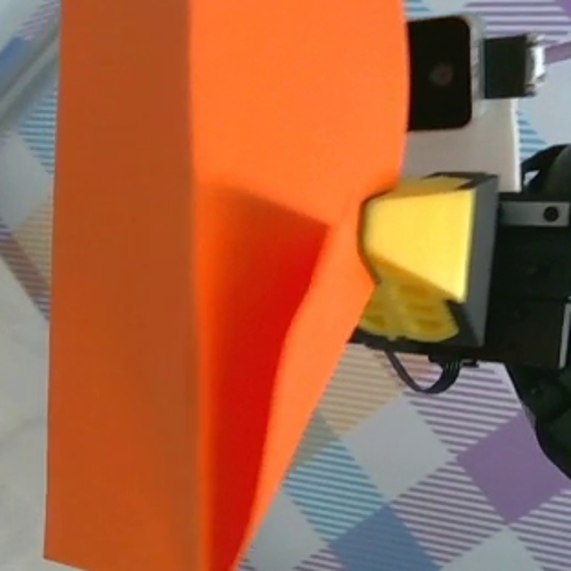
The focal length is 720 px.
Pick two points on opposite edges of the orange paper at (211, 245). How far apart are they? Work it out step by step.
Physical size ≈ 8.1 cm
Edges: (54, 238), (355, 252)
Size in pixels = √((355 - 54)² + (252 - 238)²) = 301 px
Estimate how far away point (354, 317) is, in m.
0.205
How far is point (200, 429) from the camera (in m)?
0.149
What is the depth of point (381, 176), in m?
0.219
